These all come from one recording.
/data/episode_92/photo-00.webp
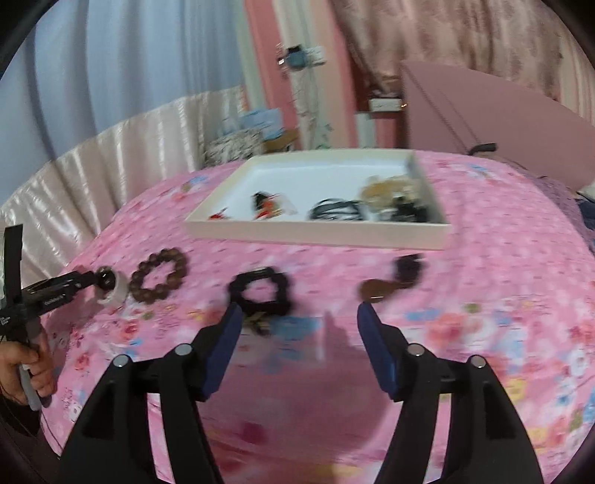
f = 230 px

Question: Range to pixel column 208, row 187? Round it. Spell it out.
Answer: Forty-six centimetres.

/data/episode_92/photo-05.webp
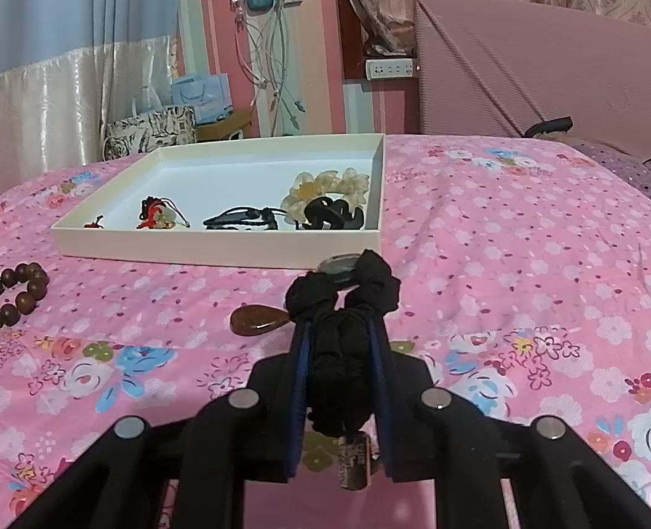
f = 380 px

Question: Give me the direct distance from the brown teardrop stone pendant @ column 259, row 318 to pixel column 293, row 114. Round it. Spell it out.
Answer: One hundred four centimetres.

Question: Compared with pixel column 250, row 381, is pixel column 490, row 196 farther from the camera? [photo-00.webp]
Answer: Yes.

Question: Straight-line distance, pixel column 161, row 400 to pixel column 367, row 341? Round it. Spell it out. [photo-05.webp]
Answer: Fourteen centimetres.

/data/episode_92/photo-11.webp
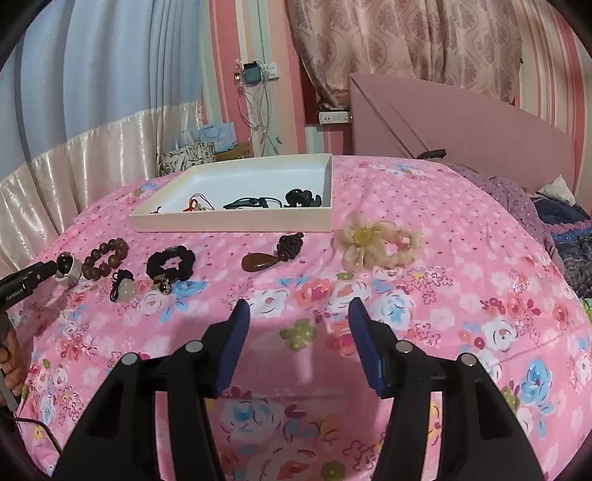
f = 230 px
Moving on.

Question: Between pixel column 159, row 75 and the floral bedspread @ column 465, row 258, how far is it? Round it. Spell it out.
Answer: One hundred five centimetres.

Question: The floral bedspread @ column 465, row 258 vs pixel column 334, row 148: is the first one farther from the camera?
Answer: No.

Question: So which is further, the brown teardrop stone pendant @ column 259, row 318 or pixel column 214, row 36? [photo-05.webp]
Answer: Pixel column 214, row 36.

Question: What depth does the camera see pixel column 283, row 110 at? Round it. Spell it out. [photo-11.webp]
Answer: One hundred three centimetres.

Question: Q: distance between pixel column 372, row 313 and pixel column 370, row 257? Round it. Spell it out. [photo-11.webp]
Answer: Six centimetres.

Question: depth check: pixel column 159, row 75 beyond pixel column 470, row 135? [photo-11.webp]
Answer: No.

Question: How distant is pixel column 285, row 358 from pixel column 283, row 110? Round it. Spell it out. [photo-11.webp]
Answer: One hundred fifteen centimetres.

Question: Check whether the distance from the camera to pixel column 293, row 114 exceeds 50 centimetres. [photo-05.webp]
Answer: Yes.

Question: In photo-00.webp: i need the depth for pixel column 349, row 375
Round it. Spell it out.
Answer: Fourteen centimetres.

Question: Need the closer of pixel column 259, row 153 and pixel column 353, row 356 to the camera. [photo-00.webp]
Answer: Pixel column 353, row 356.

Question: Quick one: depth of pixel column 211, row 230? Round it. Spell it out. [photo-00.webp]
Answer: Twenty-nine centimetres.

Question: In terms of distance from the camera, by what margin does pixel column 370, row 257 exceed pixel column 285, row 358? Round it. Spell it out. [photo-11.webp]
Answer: Six centimetres.

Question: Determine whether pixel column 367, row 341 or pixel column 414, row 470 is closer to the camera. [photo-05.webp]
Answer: Pixel column 414, row 470.

